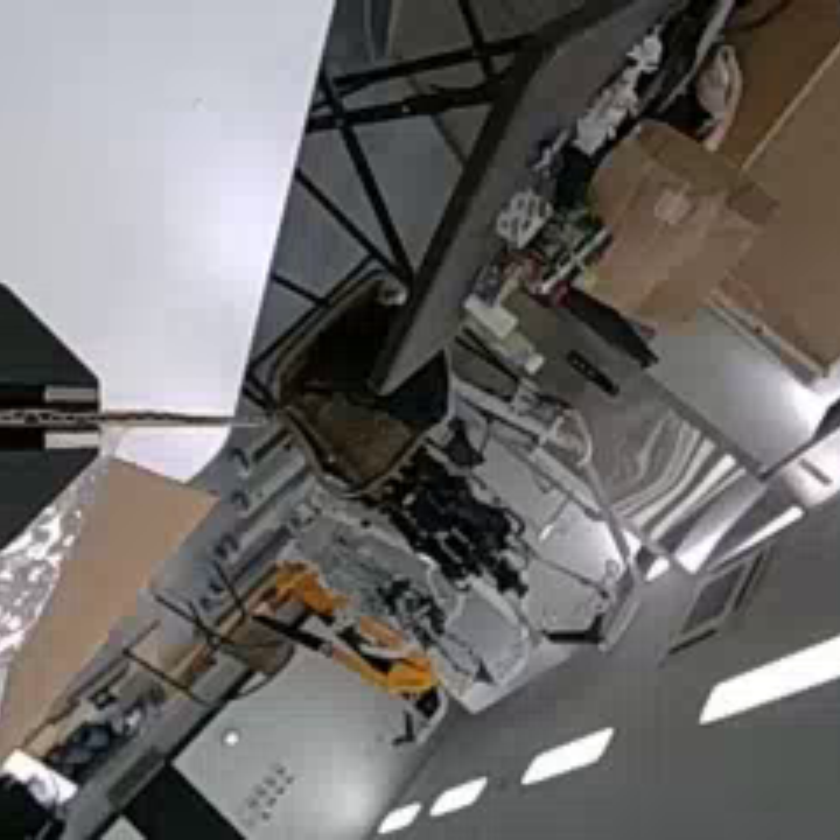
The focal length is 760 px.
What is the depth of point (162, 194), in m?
0.380
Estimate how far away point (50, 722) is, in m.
4.195
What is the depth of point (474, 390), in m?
3.605
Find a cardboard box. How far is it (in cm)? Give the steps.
Position in the image: (684, 208)
Endpoints: (606, 302), (713, 155)
Apparent span = sqrt((713 - 606)**2 + (302 - 155)**2) = 182 px
Physical span ~ 36.7 cm
Distance = focal length * physical span / apparent span = 760 * 36.7 / 182 = 153.3 cm
